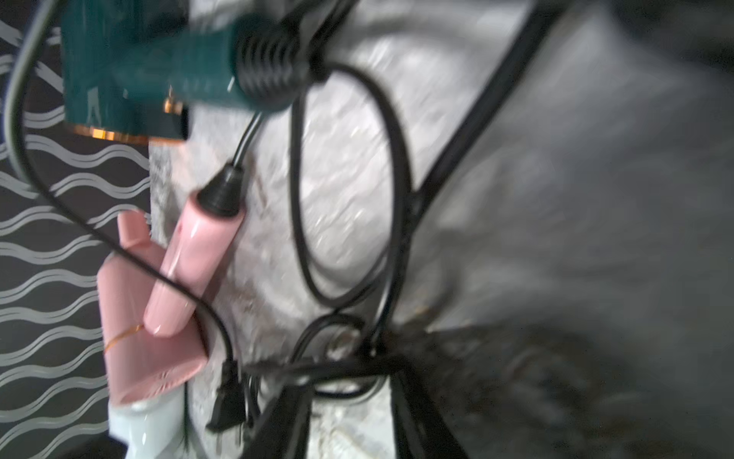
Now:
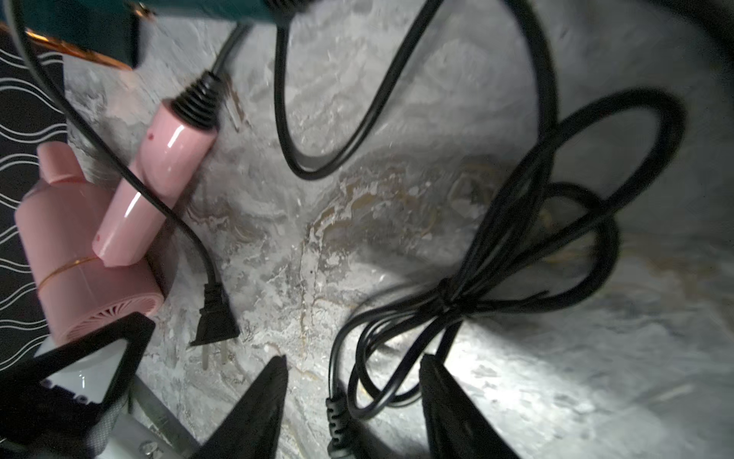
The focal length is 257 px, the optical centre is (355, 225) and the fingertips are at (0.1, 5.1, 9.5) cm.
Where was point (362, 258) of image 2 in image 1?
[386, 406]
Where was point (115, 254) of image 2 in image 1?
[160, 327]
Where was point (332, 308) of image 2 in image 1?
[350, 449]
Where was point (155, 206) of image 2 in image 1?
[183, 294]
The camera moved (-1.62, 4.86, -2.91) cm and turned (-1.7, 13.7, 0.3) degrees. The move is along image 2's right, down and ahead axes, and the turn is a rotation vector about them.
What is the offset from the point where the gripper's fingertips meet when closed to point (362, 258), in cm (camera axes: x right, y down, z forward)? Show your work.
In image 1: (386, 406)
Lens distortion: small
Corrected for the turn = (386, 406) rotated by (1.7, -13.7, -0.3) degrees = (325, 395)
Shift in y = 395 - 258 = 137 px
Pixels from centre = 395 - 225 = 170 px
Depth = (focal length * move down - pixels from centre * move ahead) / shift = (257 * 4.86 - 170 * (-2.91)) / 137 = (1249.02 - (-494.7)) / 137 = 1743.72 / 137 = 12.7 cm
Right of the camera = (x - centre x) * depth / focal length = (362 - 355) * 12.7 / 257 = 0.3 cm
Down from the camera = (y - centre y) * depth / focal length = (258 - 225) * 12.7 / 257 = 1.6 cm
Offset = (right, down, depth) - fingertips = (0.3, 1.6, 12.7) - (0.1, 5.1, 9.5) = (0.2, -3.5, 3.2) cm
If I closed now, would that point be between the fingertips? no
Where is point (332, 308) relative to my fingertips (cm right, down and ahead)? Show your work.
In image 1: (350, 449)
Lens distortion: small
Corrected for the turn = (350, 449) rotated by (1.7, -13.7, -0.3) degrees = (289, 443)
Shift in y = 443 - 308 = 135 px
Pixels from centre = 443 - 225 = 218 px
Depth = (focal length * move down - pixels from centre * move ahead) / shift = (257 * 4.86 - 218 * (-2.91)) / 135 = (1249.02 - (-634.38)) / 135 = 1883.4 / 135 = 14.0 cm
Right of the camera ~ -1.3 cm
Down from the camera ~ 4.2 cm
Offset = (right, down, depth) - fingertips = (-1.3, 4.2, 14.0) - (0.1, 5.1, 9.5) = (-1.4, -0.9, 4.5) cm
If I closed now, would that point be between the fingertips? no
